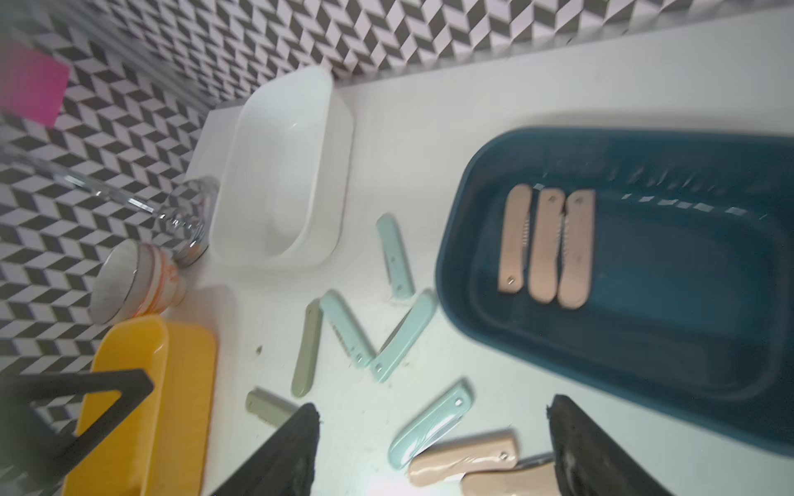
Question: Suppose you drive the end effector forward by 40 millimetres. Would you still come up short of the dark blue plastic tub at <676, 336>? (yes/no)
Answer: yes

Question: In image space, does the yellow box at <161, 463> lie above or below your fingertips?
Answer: The yellow box at <161, 463> appears below the fingertips in the image.

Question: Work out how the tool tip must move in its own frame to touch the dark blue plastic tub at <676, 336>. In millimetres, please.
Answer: The gripper should go 194 millimetres to the right, 55 millimetres down and 99 millimetres forward.

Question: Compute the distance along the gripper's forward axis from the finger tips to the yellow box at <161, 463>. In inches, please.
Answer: 4.2 inches more.

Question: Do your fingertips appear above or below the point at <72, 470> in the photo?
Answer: The fingertips appear above the point at <72, 470> in the photo.

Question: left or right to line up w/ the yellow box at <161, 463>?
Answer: My answer: left.

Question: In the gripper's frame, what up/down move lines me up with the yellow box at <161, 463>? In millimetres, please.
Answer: The up/down offset of the yellow box at <161, 463> from the tool axis, in the end effector's frame, is 229 millimetres down.

